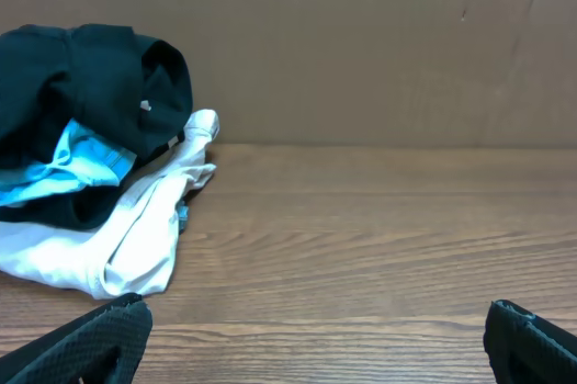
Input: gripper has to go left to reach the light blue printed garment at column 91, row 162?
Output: Yes
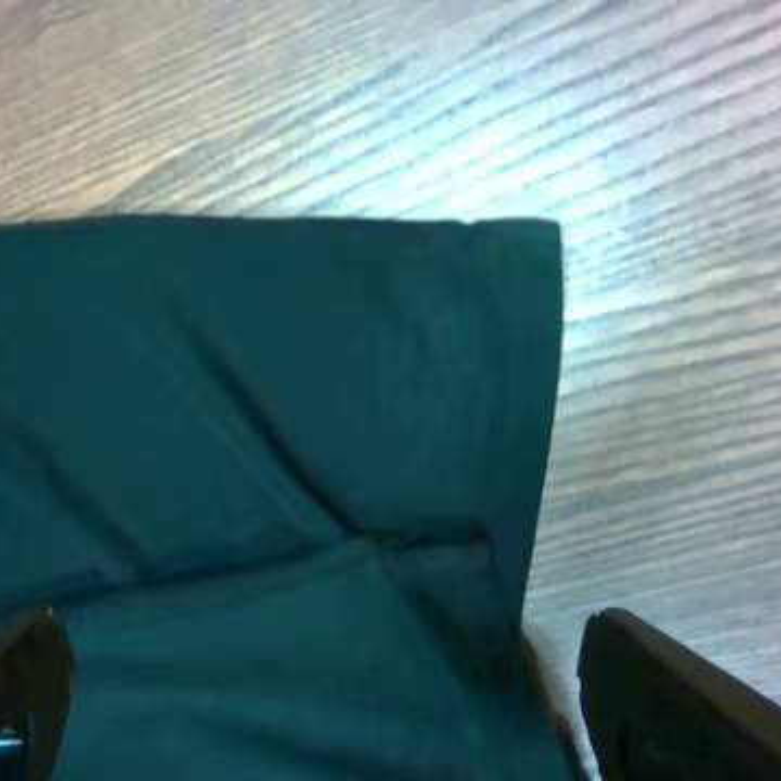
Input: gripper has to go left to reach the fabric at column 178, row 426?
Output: Yes
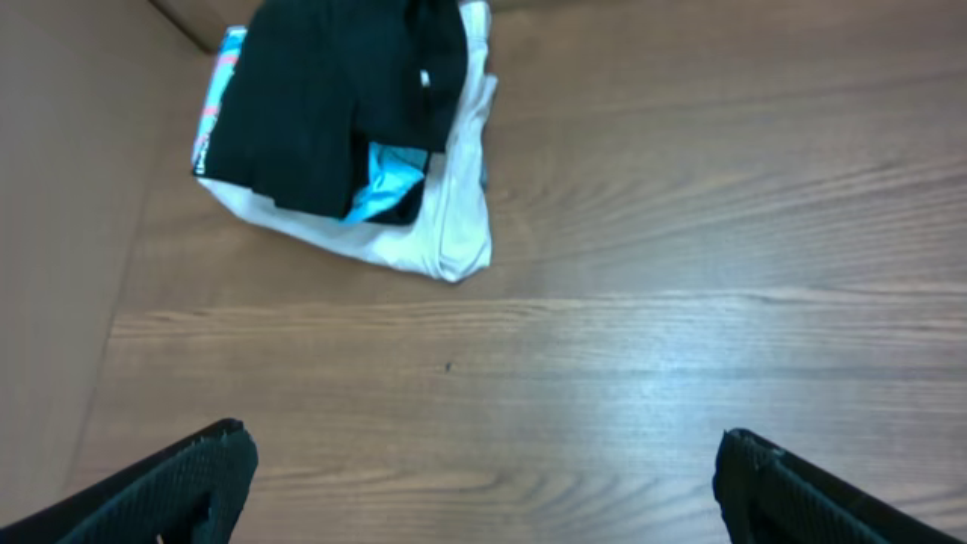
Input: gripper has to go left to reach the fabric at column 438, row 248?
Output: Yes
